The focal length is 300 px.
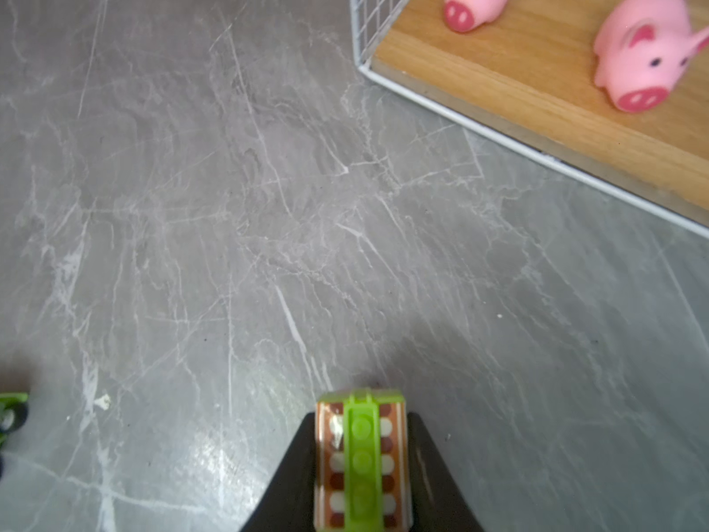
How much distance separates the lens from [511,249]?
0.139 metres

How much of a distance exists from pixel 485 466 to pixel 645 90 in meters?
0.161

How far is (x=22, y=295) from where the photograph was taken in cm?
15.8

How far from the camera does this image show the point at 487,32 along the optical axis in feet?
0.500

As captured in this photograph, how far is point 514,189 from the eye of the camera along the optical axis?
0.145 m

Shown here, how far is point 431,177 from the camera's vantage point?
151mm

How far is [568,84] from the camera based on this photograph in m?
0.141

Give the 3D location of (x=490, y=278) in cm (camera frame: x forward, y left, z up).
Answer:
(13.7, -6.3, -0.5)

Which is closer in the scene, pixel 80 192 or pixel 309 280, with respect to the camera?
pixel 309 280

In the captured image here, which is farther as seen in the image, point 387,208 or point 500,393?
point 387,208

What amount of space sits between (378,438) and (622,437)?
109 mm

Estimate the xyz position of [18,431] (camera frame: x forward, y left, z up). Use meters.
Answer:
(0.142, 0.153, -0.070)

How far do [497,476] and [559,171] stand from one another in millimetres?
132

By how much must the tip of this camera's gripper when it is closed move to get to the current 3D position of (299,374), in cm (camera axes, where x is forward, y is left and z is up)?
(3.9, 2.6, 0.2)

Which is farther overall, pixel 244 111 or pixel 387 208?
pixel 244 111

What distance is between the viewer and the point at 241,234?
0.505ft

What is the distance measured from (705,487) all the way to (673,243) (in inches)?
3.58

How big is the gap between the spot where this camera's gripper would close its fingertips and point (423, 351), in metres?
0.048

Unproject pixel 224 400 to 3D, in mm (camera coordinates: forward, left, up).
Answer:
(136, 57, -56)

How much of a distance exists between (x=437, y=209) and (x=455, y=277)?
0.033m

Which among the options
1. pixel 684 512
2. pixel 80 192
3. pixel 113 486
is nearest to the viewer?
pixel 684 512

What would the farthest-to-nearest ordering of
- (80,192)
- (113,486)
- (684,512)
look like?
(80,192)
(113,486)
(684,512)

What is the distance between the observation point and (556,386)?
124mm

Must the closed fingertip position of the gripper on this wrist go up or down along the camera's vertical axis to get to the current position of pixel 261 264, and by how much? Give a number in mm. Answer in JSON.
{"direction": "up", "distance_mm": 48}

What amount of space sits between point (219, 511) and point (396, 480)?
9.1 centimetres

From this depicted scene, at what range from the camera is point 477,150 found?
0.152m

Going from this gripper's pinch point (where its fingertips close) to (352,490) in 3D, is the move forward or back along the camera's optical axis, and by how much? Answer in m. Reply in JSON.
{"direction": "back", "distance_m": 0.018}
